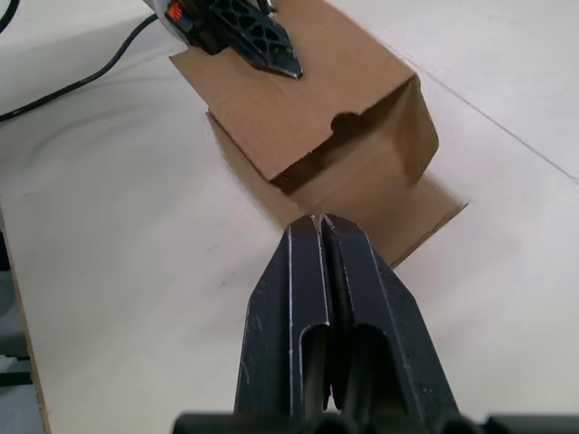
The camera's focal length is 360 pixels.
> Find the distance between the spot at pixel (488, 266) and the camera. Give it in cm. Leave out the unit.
21.8
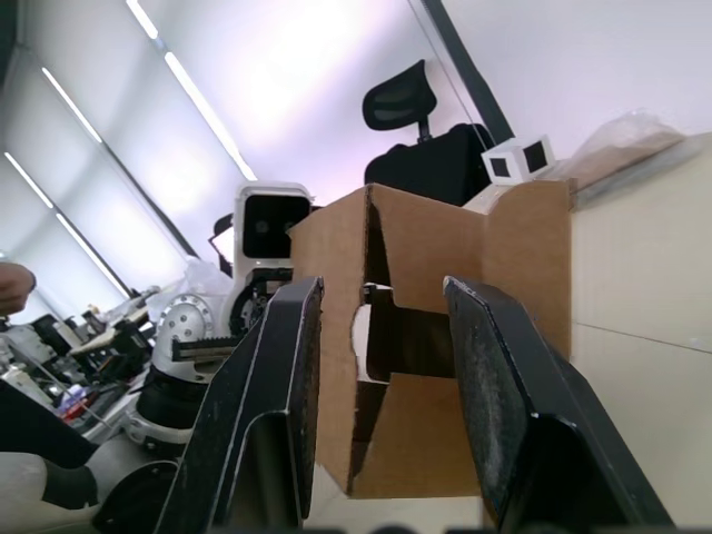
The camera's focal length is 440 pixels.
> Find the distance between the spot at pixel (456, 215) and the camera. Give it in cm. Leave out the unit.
11.0
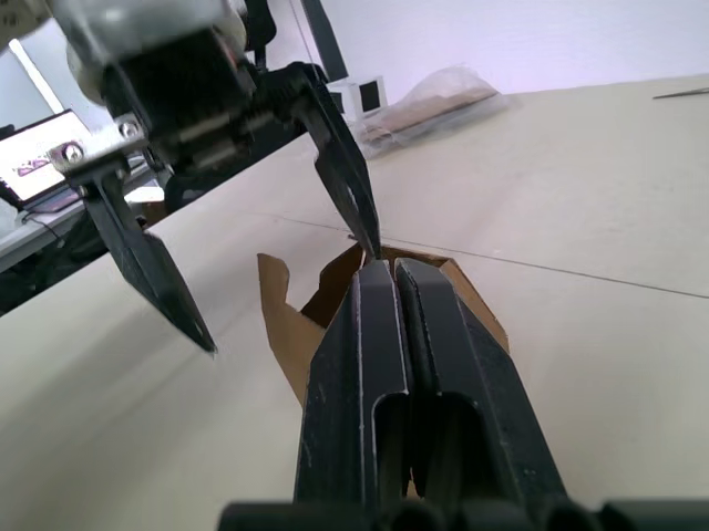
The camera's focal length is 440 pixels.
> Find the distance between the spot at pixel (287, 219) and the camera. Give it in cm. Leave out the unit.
52.6
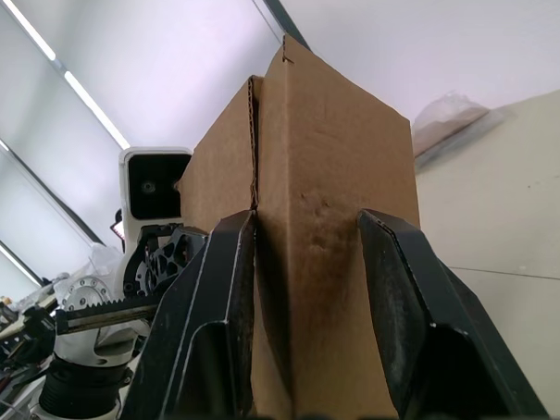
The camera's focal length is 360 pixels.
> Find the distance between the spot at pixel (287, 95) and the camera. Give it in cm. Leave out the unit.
9.3
